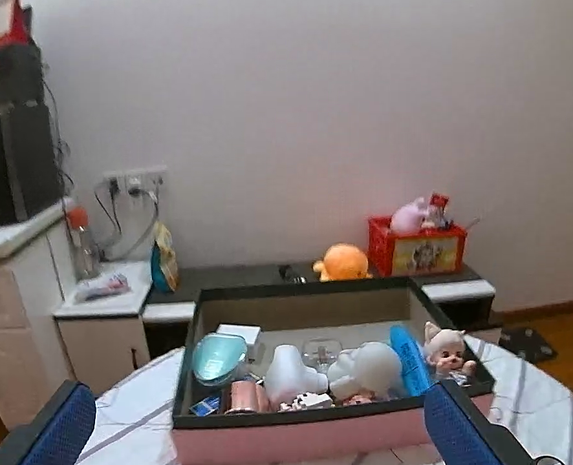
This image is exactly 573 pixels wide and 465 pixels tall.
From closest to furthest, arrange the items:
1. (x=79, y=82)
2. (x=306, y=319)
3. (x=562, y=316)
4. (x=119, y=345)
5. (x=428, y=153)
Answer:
(x=306, y=319) < (x=119, y=345) < (x=79, y=82) < (x=428, y=153) < (x=562, y=316)

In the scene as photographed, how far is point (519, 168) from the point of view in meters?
1.514

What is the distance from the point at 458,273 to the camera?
136.0cm

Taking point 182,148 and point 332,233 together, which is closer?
point 182,148

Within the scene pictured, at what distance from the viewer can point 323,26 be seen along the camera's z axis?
4.197 ft

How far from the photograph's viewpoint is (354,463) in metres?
0.289

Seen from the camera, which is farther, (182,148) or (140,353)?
(182,148)

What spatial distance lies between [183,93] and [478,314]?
127.2 centimetres

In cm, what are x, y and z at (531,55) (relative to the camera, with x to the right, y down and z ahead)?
(107.5, -78.8, 137.3)

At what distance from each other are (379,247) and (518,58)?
3.433ft

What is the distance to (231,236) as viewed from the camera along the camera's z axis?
1.462 m

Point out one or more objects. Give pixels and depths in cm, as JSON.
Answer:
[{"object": "doll", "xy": [446, 354], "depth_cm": 33.2}, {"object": "teal case", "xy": [217, 357], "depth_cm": 38.3}]

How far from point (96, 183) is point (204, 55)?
60.5cm

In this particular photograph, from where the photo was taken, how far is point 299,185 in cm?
143.5

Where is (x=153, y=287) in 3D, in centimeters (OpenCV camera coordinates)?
(-45.0, 18.4, 129.0)

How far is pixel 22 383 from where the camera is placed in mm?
974

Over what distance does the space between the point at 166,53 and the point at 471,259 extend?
1.462m

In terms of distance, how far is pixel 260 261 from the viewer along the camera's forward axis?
1503mm
